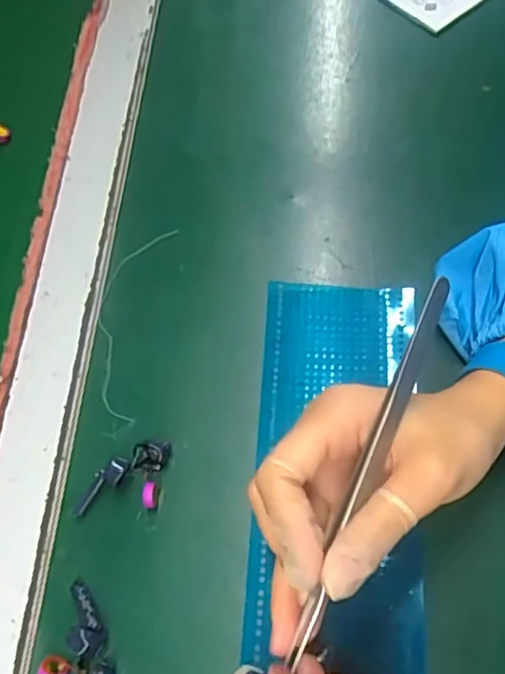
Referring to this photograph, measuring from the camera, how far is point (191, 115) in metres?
0.444

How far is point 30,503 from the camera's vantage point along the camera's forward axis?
32.1cm

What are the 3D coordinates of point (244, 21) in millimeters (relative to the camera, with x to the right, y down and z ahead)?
(-1, -223, 488)

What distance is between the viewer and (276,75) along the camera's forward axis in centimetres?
45.2

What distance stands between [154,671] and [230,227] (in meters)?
0.251

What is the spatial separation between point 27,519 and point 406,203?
0.286 meters

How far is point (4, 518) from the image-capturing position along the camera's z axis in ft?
1.044

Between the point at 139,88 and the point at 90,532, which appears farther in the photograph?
the point at 139,88

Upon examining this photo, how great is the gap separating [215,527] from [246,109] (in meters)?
0.278

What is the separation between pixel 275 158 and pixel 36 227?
0.153 metres

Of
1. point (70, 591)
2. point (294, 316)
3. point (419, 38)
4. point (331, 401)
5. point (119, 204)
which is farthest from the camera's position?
point (419, 38)

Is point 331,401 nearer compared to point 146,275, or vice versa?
point 331,401

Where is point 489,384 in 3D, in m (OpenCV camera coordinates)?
(0.105, 0.022, 0.260)

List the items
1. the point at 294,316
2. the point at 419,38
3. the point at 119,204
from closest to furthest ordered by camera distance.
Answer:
the point at 294,316 < the point at 119,204 < the point at 419,38

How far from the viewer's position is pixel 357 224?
387mm

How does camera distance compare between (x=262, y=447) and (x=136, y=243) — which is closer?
(x=262, y=447)

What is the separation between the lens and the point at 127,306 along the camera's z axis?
1.226ft

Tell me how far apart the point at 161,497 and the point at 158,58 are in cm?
31.4

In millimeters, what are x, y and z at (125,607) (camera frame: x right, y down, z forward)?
(-59, 129, 286)

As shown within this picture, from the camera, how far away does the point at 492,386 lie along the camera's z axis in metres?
0.259

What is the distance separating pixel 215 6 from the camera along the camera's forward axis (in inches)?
19.69

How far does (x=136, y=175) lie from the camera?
42.0cm

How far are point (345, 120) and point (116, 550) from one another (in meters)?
0.301
